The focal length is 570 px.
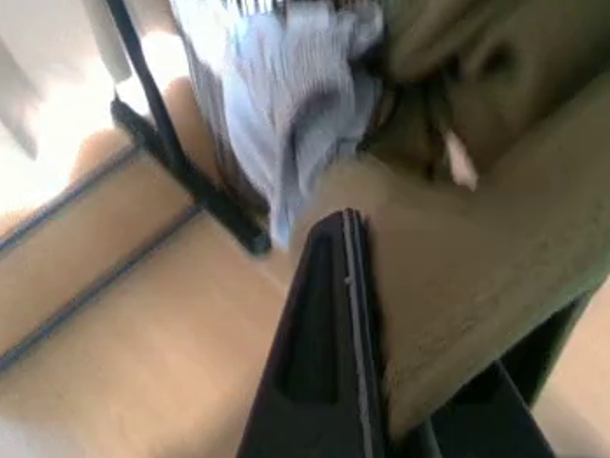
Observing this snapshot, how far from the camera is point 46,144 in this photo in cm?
96.8

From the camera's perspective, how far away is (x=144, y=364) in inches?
31.85

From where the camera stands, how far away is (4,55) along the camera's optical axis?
0.853 m

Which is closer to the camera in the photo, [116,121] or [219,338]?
[219,338]

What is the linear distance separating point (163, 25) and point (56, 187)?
12.90 inches

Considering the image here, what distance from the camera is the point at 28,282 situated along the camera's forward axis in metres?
0.872

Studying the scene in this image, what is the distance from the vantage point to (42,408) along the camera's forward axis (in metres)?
0.787

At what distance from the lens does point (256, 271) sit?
871 millimetres

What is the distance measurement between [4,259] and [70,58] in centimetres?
32.8

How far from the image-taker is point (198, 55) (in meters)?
0.624

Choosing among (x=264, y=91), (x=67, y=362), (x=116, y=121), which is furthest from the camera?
(x=116, y=121)

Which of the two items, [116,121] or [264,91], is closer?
[264,91]

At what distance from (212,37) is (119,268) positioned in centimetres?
45.6

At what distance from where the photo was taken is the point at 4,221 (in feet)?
3.019

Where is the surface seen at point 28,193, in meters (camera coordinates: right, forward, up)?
(-0.446, 0.946, 0.058)

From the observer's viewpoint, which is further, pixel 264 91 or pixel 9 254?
pixel 9 254

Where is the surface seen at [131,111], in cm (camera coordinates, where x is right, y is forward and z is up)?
(-29.4, 99.5, 20.0)

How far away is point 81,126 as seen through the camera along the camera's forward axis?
999 millimetres

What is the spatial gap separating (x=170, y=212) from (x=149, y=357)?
0.765ft

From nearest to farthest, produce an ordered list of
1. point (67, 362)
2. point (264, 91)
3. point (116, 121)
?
point (264, 91), point (67, 362), point (116, 121)

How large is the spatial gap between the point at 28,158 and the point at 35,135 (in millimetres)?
40

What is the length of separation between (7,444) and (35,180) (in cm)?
41.5

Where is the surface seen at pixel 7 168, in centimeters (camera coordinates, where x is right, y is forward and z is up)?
(-47.4, 93.5, 9.6)
